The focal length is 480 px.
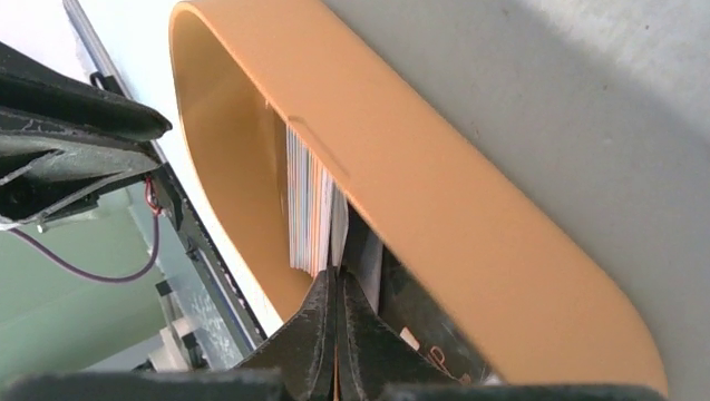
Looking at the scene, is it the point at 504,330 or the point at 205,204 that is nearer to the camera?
the point at 504,330

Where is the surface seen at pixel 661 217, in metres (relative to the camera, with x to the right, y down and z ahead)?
(0.060, 0.004, 0.096)

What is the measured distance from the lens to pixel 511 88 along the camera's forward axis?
114mm

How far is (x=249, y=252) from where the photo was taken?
0.669 feet

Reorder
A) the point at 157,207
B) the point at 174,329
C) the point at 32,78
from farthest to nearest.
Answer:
the point at 174,329 > the point at 157,207 > the point at 32,78

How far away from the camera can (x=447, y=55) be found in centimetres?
12.7

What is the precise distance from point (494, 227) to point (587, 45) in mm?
40

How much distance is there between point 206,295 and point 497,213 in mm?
536

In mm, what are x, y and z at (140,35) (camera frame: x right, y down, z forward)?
(-172, -132, 386)

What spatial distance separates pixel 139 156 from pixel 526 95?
145 millimetres

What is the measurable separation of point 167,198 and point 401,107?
45.9 cm

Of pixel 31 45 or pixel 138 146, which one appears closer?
pixel 138 146

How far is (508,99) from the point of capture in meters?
0.12

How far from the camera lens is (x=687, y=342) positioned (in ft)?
0.33

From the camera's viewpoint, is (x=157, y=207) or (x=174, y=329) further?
(x=174, y=329)

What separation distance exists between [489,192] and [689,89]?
0.04 metres

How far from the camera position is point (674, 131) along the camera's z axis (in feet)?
0.29

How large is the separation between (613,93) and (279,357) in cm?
8.0

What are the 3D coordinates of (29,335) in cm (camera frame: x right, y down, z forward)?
(-118.1, 49.1, 167.1)

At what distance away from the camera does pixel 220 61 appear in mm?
186

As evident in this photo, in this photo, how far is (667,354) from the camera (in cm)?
10.4

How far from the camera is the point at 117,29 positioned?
0.45 meters

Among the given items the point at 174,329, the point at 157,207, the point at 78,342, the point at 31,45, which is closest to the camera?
the point at 157,207
